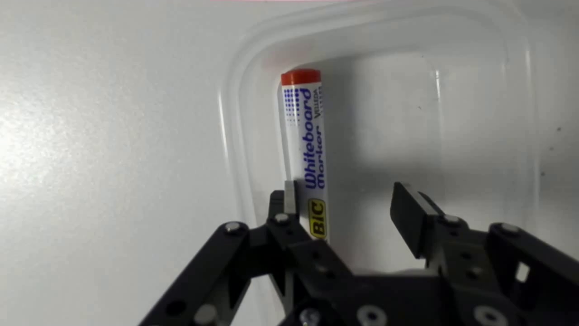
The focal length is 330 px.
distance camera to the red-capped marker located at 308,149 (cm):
16.5
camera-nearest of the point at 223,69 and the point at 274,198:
point at 274,198
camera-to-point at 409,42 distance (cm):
17.0
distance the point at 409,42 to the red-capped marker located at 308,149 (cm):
7.6
